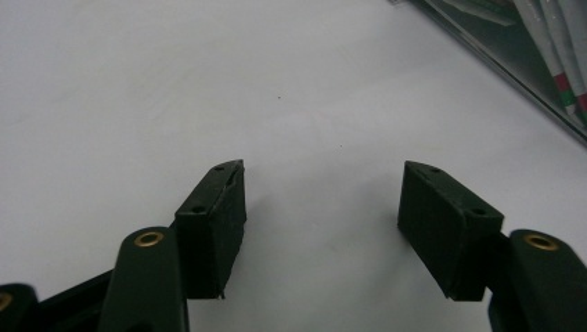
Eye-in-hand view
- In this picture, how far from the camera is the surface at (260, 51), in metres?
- around 0.154 metres
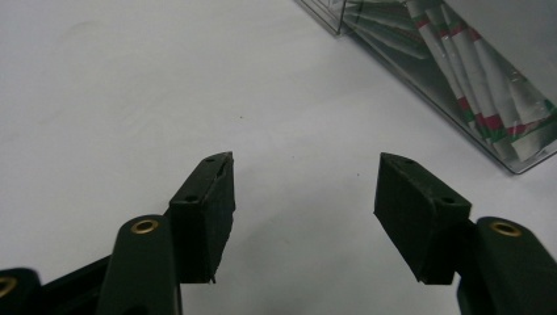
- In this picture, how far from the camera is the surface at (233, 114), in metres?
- around 0.157 metres
